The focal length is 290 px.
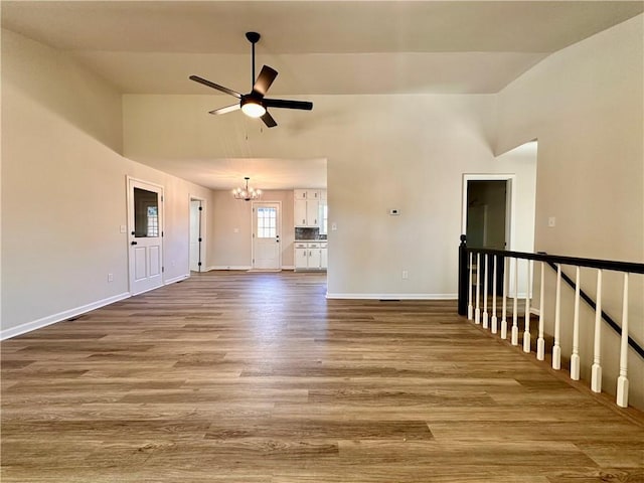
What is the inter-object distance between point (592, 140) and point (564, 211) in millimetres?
768

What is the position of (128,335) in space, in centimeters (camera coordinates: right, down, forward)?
(-204, 99, 310)

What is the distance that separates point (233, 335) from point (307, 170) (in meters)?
3.51

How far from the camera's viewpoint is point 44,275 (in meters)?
3.39

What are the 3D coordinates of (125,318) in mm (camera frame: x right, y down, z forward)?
(-2485, 972, 3711)

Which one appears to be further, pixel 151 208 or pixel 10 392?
pixel 151 208

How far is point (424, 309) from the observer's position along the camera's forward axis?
162 inches

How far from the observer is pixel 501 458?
1421mm

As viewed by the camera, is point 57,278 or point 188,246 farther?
point 188,246

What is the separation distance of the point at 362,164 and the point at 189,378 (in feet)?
12.3

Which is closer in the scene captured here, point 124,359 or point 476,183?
point 124,359

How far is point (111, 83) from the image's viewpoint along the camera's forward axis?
169 inches

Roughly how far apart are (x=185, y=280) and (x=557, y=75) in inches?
287

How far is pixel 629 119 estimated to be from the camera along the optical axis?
264 centimetres

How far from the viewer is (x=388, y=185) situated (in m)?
4.71

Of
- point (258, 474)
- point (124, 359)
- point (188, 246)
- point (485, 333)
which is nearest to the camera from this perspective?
point (258, 474)

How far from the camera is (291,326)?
3385 mm

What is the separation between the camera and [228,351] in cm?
268

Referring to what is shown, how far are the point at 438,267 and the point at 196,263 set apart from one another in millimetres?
6524

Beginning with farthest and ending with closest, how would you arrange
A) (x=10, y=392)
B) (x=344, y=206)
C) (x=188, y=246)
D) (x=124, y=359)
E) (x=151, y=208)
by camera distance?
(x=188, y=246) > (x=151, y=208) > (x=344, y=206) > (x=124, y=359) > (x=10, y=392)

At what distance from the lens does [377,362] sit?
2457 mm

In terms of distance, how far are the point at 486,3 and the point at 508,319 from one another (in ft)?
11.3

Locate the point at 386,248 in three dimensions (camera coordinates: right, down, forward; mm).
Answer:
(1050, 106, 4754)
